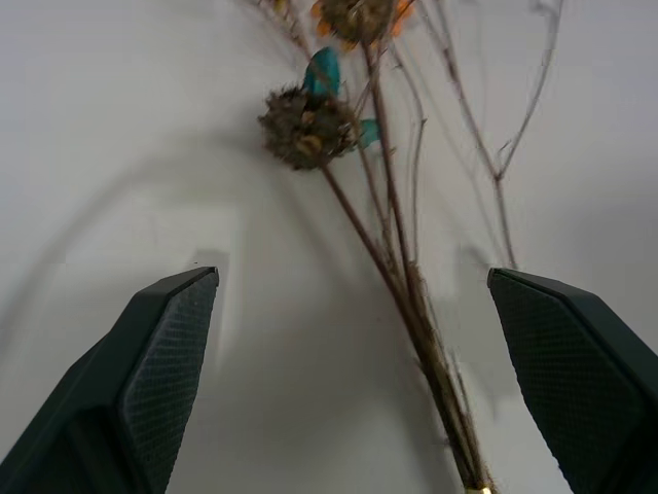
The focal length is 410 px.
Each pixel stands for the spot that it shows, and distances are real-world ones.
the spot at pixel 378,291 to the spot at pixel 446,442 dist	5 centimeters
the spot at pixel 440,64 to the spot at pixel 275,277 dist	11 centimeters
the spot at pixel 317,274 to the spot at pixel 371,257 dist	2 centimeters
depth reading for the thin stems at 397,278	13 centimeters
